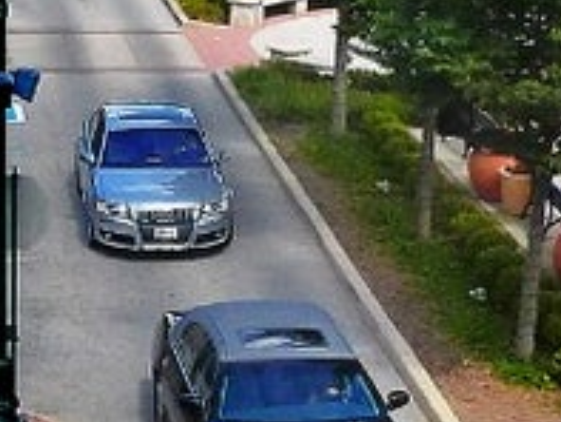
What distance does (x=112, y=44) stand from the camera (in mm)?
48086

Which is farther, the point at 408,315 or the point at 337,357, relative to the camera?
the point at 408,315

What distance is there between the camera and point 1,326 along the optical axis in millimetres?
22825

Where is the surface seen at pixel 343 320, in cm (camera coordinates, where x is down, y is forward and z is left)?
(125, 2803, -71)

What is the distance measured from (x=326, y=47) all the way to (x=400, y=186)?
14.0 metres

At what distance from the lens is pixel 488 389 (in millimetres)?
25201

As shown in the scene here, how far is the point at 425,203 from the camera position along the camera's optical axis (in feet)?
104

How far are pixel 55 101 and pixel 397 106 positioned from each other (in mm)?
6025

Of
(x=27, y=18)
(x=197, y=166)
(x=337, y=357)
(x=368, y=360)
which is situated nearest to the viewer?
(x=337, y=357)

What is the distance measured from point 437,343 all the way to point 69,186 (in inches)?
365

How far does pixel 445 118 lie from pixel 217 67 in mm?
9373

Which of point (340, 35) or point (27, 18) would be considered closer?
point (340, 35)

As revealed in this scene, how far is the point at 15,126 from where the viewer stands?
127 feet

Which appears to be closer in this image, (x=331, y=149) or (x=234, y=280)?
(x=234, y=280)

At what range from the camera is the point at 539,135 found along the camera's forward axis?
84.2ft

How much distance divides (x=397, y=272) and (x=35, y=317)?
191 inches

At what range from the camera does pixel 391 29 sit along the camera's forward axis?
1020 inches

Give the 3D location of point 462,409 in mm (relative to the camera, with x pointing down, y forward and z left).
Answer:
(1971, 24494, -1811)

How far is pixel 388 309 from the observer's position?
28361mm

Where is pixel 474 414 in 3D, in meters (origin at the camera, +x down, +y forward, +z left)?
(2.01, 24.31, -1.91)

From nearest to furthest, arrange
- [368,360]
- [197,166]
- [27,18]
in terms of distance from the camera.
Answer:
[368,360] < [197,166] < [27,18]

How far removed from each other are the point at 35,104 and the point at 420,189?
434 inches

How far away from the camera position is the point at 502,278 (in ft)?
93.3
